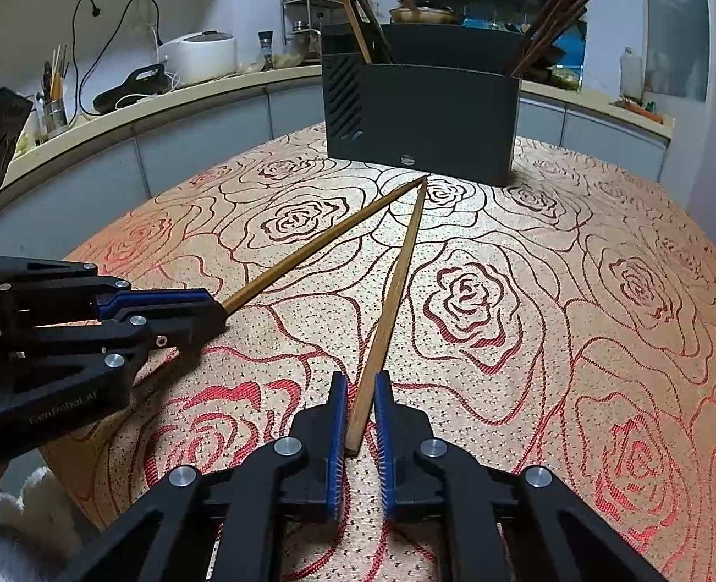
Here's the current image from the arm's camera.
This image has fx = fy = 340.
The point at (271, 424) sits 11.8 cm from the camera.
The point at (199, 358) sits 14.3 cm from the camera.
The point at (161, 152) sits 62.1 cm from the camera.
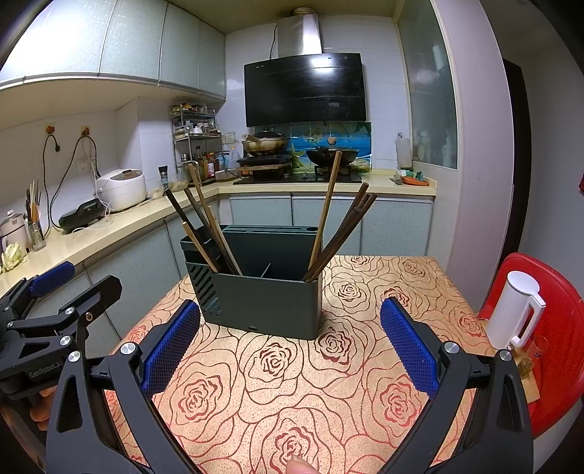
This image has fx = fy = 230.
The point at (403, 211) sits 102.4 cm from the camera.
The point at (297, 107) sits 134.2 cm from the camera.
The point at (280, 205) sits 117.7 cm from the camera.
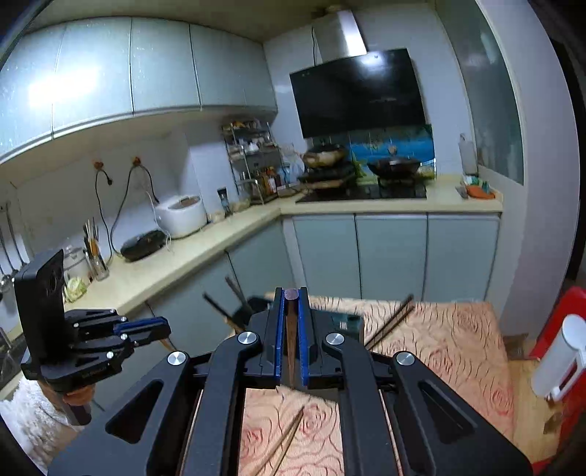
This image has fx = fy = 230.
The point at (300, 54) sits 126.6 cm from the camera.
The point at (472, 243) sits 80.2 cm from the camera.
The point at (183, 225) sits 108.9 cm from the camera.
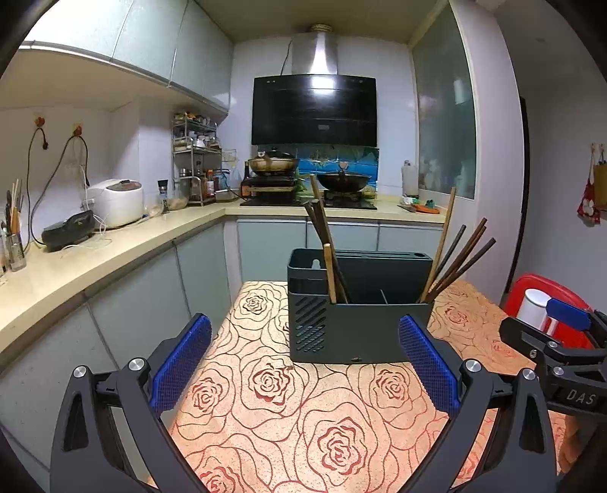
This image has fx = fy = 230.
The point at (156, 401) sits 5.2 cm from the camera.
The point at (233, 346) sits 36.4 cm from the camera.
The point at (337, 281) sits 30.1 cm from the camera.
